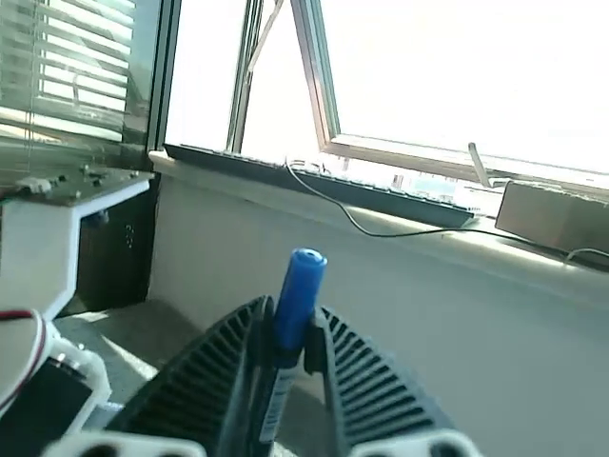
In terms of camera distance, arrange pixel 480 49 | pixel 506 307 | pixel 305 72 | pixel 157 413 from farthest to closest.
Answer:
pixel 305 72 > pixel 480 49 > pixel 506 307 > pixel 157 413

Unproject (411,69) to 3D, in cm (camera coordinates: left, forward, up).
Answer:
(-18.9, 84.9, 31.5)

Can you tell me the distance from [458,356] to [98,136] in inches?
24.14

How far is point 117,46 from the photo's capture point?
0.670 metres

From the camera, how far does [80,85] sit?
0.645 metres

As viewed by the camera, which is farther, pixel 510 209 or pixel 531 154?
pixel 531 154

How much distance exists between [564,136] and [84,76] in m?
0.785

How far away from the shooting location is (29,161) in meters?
0.609

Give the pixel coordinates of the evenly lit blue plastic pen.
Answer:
(296,286)

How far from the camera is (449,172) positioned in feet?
2.969

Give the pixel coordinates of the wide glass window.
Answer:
[457,86]

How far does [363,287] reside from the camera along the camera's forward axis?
516 mm

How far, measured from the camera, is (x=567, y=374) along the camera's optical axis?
1.285 ft

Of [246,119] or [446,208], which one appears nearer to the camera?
[446,208]

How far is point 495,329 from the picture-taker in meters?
0.427

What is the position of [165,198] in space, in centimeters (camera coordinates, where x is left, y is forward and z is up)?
(26.1, 74.5, 5.3)

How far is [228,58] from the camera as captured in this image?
2.595 ft

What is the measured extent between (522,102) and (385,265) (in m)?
0.472

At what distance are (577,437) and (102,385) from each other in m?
0.418
